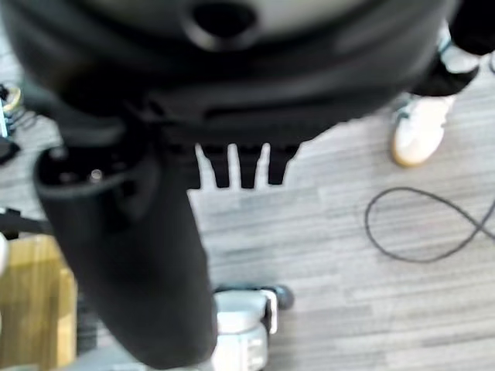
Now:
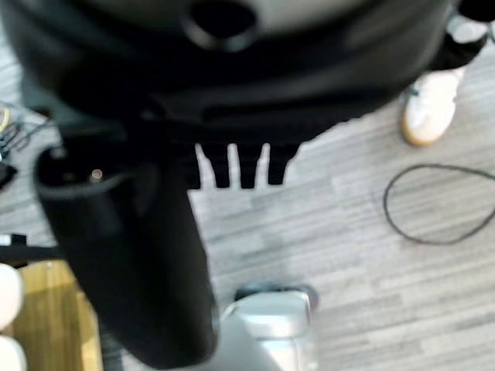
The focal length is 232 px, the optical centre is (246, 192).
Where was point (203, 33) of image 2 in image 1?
on the gripper
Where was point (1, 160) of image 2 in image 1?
[7, 137]
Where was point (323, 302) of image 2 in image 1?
[297, 305]
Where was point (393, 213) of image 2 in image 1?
[373, 227]
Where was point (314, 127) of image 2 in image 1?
on the gripper
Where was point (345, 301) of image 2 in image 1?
[318, 306]
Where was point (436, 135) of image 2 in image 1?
[423, 158]
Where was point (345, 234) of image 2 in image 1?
[325, 242]
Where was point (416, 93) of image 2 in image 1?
[407, 116]
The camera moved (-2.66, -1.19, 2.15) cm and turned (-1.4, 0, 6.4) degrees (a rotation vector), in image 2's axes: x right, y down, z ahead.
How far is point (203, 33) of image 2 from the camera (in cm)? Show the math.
In image 1: it moves with the camera, so can't triangulate
Depth by eye ≈ 4.4 cm
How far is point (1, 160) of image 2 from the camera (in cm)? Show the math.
In image 1: (7, 137)
Lens distortion: small
Corrected for the turn = (7, 137) rotated by (1.4, 0, -6.4) degrees = (1, 158)
Disparity in y = 158 - 160 = -2 px, too small to triangulate
Depth by eye ≈ 69.9 cm
